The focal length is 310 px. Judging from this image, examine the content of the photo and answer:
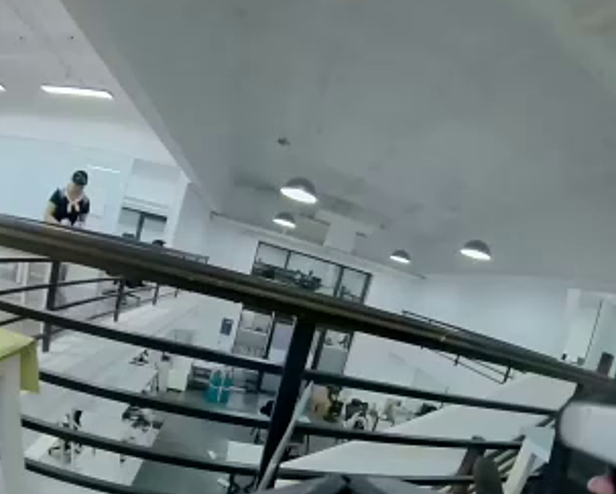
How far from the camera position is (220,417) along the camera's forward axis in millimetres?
781

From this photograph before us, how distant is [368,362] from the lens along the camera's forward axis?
6.786m

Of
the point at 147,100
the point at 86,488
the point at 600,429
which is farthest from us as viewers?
the point at 147,100

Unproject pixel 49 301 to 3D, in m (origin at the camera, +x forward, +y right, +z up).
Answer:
(1.824, -1.814, -0.280)

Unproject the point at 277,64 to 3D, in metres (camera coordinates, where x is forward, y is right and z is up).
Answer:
(3.463, -0.364, 2.106)

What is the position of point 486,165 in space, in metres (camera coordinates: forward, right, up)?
(3.749, 2.298, 1.167)

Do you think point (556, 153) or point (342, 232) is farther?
point (342, 232)

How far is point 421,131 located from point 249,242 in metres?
4.421

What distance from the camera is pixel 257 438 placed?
498.0cm

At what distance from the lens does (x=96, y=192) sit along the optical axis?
4.612m

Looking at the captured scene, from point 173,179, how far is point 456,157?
4.384 meters

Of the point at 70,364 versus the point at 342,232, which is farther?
the point at 342,232

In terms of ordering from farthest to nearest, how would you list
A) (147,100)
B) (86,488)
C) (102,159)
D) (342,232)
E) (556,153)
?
(342,232) > (102,159) > (556,153) > (147,100) > (86,488)

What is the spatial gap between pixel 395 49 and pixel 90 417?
532.1 cm

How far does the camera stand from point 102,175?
4672mm

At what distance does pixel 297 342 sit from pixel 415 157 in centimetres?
411.6

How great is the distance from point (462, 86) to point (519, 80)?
584 mm

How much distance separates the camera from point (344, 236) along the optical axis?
665.0 cm

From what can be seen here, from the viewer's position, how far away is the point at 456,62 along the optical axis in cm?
267.5

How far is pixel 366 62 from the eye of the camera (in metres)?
3.153

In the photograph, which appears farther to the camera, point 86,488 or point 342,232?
point 342,232

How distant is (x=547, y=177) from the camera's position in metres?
3.319

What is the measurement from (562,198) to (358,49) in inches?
122.22
